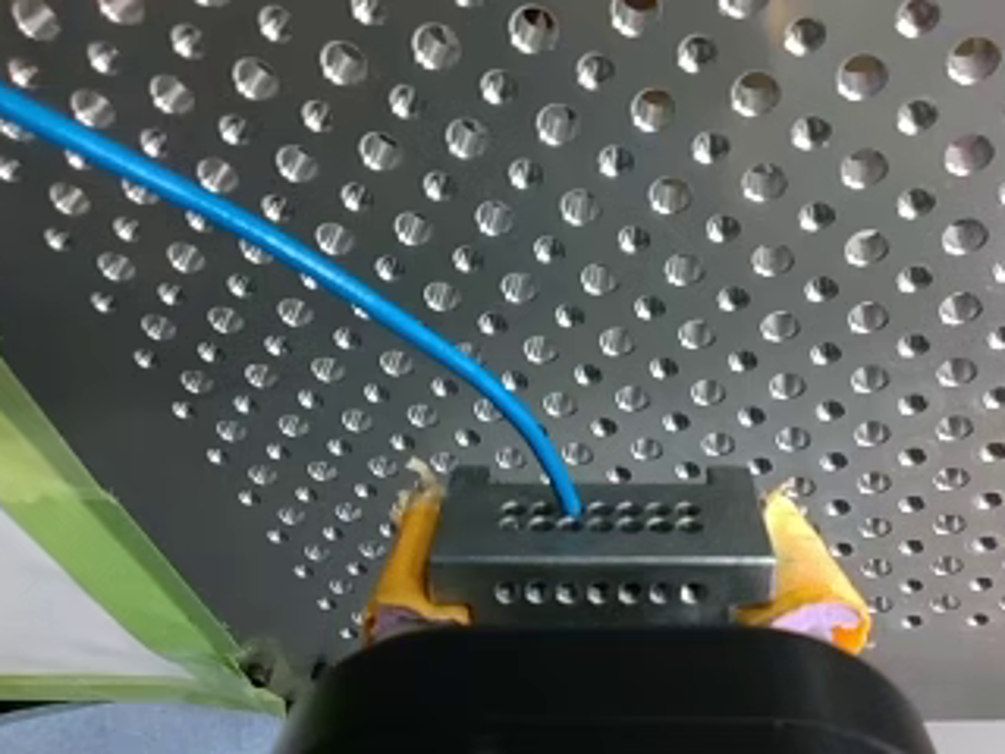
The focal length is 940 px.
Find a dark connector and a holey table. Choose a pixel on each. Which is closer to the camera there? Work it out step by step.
Dark connector: at (607, 532), depth: about 11.7 cm
Holey table: at (934, 315), depth: about 22.0 cm
Comparison: 11.7 < 22.0
Closer: dark connector
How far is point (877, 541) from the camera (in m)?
0.282
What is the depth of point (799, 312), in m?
0.224
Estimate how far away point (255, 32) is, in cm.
19.0
